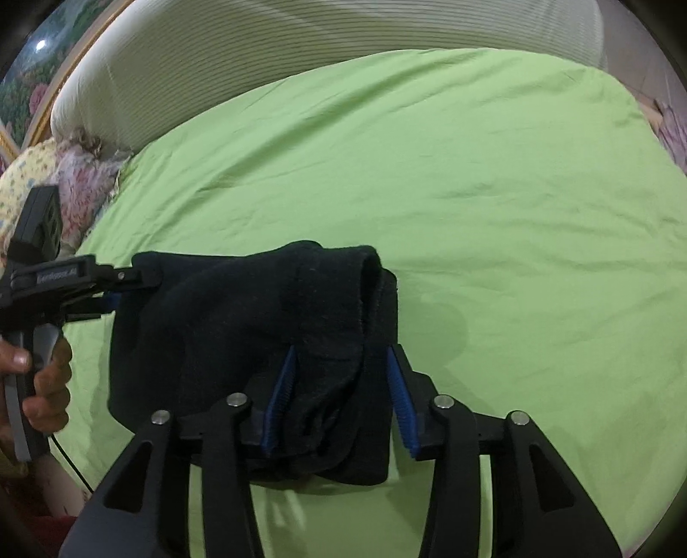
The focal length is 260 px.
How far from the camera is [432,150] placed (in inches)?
8.98

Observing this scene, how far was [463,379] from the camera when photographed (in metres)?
0.147

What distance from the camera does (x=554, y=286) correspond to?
14.9 cm

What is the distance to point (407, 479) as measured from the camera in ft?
0.427

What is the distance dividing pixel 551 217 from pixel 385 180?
0.155 metres

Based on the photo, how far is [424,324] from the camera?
0.552 feet

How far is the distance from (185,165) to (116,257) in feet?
0.618

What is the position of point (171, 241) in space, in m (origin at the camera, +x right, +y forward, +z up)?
(-0.210, 0.277, 0.053)

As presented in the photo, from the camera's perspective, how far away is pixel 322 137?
27.6cm

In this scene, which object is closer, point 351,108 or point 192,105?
point 351,108

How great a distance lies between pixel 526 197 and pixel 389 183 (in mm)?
126

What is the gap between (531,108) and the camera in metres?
0.226

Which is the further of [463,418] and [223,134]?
[223,134]

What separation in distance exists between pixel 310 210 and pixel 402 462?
0.702ft

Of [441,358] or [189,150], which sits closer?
[441,358]

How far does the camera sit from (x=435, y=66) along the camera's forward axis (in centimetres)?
29.8

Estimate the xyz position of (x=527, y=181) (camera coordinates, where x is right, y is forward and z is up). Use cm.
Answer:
(17.1, 18.6, 9.3)
